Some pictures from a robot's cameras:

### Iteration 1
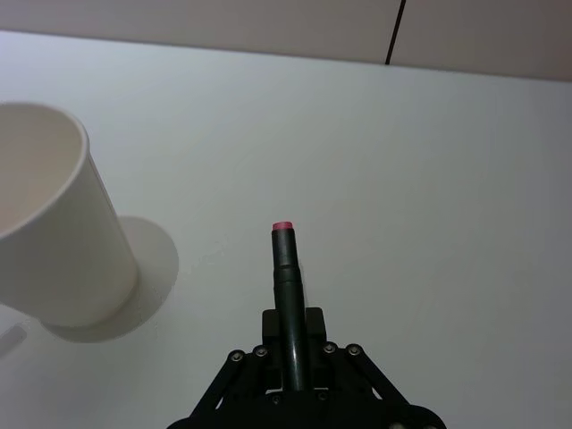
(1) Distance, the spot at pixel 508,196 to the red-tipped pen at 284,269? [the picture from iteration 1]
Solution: The actual distance between the spot at pixel 508,196 and the red-tipped pen at 284,269 is close to 21.0cm.
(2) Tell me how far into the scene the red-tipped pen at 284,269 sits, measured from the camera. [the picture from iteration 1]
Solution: Along the camera's viewing axis, the red-tipped pen at 284,269 is 18.1cm out.

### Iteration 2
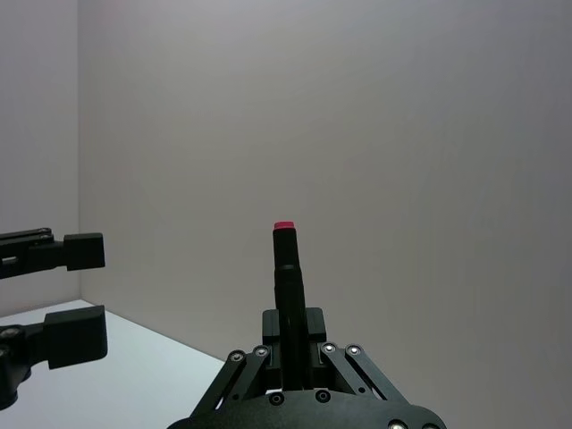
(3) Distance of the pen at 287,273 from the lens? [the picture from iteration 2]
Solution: The pen at 287,273 sits 16.1cm from the camera.
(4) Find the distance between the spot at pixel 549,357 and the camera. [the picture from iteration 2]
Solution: The spot at pixel 549,357 is at a depth of 33.8cm.
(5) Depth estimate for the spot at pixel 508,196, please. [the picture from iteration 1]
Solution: Measured from the camera, the spot at pixel 508,196 is 28.1cm away.
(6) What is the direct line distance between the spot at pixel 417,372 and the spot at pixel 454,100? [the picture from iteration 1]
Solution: The 3D distance between the spot at pixel 417,372 and the spot at pixel 454,100 comes to 25.9cm.
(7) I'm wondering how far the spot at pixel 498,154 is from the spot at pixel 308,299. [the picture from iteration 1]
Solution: The real-world distance between the spot at pixel 308,299 and the spot at pixel 498,154 is approximately 21.2cm.
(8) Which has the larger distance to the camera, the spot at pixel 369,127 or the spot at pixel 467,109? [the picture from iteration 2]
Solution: Measured from the camera, the farther of the spot at pixel 369,127 and the spot at pixel 467,109 is the spot at pixel 369,127.
